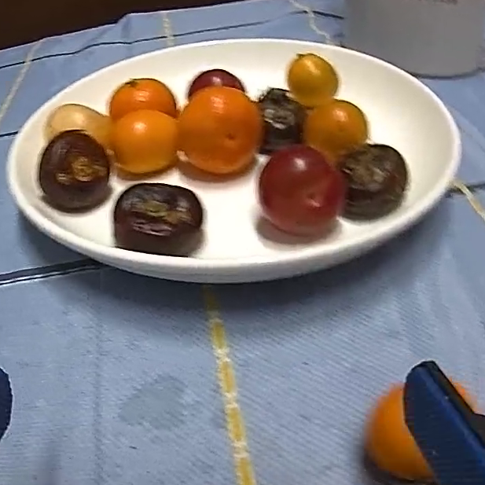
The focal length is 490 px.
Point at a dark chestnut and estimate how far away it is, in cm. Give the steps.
Pixel: (75, 168)
Edges: (74, 130), (74, 211)
Apparent span = 211 - 130 = 81 px
True span ≈ 4.3 cm
Distance from the camera = focal length × true span / apparent span = 490 × 4.3 / 81 = 26.0 cm
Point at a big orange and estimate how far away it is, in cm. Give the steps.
Pixel: (219, 122)
Edges: (220, 86), (220, 174)
Apparent span = 174 - 86 = 88 px
True span ≈ 4.8 cm
Distance from the camera = focal length × true span / apparent span = 490 × 4.8 / 88 = 26.7 cm
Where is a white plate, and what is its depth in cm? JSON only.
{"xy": [407, 115], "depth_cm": 28.1}
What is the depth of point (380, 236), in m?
0.18
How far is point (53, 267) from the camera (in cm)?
23.7
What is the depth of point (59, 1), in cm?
98.9
